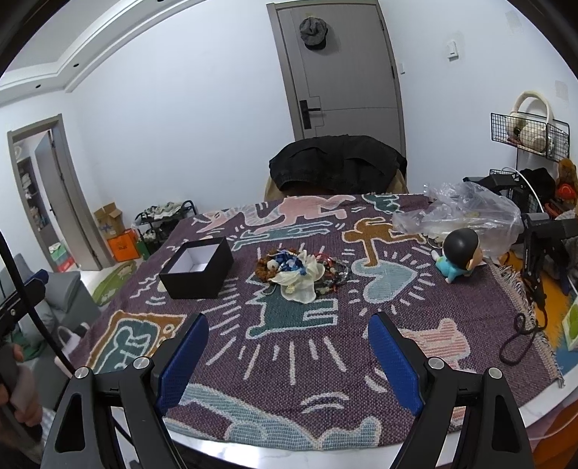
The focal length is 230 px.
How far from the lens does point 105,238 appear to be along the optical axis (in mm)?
2186

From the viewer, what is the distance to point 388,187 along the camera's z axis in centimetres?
72.5

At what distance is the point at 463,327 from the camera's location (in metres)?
0.227

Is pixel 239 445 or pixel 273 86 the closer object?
pixel 239 445

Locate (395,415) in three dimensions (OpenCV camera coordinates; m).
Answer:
(0.109, 0.179, 0.163)

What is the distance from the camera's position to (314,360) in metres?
0.249

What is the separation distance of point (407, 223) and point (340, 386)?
0.325m

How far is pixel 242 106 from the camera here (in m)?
1.634

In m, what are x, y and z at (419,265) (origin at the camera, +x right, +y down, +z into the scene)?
(0.229, 0.050, 0.361)

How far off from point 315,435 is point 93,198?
3171 millimetres

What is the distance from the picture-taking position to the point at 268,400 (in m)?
0.208

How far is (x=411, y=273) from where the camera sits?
1.140 feet

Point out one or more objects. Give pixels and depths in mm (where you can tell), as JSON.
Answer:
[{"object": "clear plastic bag", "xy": [461, 214]}, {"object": "small doll", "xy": [458, 254], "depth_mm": 272}, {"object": "black jacket", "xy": [337, 163], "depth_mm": 805}]

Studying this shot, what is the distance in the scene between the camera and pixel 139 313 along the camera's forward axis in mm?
369

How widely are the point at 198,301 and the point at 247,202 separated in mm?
1715

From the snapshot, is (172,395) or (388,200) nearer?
(172,395)

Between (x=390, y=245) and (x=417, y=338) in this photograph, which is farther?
(x=390, y=245)

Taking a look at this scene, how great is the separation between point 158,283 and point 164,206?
1788mm
